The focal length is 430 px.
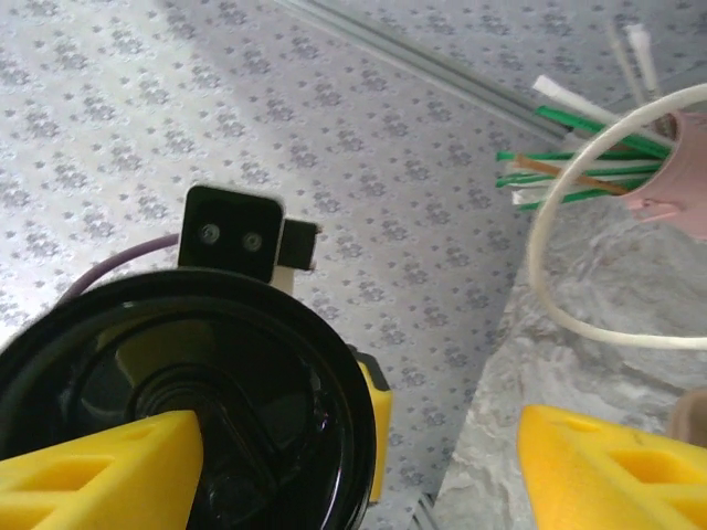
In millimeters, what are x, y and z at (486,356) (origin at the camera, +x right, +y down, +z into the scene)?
(247, 170, 807)

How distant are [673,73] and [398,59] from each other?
0.411 m

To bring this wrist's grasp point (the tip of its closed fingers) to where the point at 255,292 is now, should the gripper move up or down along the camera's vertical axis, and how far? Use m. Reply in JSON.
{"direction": "up", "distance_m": 0.030}

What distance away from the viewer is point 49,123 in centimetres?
68.2

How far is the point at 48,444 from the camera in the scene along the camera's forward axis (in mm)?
99

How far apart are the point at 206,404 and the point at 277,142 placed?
2.231 feet

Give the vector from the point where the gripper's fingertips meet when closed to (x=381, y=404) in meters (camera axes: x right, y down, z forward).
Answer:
(0.007, 0.009, 0.044)

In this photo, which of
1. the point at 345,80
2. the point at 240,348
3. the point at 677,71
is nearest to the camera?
the point at 240,348

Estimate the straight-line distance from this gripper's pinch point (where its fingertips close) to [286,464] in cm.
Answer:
3.5

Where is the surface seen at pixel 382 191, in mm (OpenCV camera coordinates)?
(49, -131, 768)

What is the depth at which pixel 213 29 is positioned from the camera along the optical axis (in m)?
0.718

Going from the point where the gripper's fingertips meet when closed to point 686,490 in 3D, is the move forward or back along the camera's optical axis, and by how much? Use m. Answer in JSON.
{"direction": "back", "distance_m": 0.034}

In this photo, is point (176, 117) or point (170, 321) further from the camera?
point (176, 117)

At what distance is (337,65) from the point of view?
2.463 feet

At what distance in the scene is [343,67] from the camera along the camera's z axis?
0.752 m

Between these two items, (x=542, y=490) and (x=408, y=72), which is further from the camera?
(x=408, y=72)

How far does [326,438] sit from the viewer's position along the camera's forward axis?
0.369ft

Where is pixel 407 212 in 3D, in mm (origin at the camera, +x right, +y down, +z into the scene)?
(93, -95, 776)

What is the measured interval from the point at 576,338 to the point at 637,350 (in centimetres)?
9.9

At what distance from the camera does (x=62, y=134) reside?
2.248 feet

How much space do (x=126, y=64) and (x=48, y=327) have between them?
0.768 m

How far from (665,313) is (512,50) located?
0.452 meters

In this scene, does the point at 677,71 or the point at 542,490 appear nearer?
the point at 542,490

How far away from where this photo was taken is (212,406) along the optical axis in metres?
0.109

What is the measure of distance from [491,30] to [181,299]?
2.309 ft

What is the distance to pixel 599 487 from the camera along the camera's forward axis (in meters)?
0.065

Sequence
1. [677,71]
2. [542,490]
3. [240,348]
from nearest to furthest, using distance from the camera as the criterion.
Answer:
[542,490]
[240,348]
[677,71]
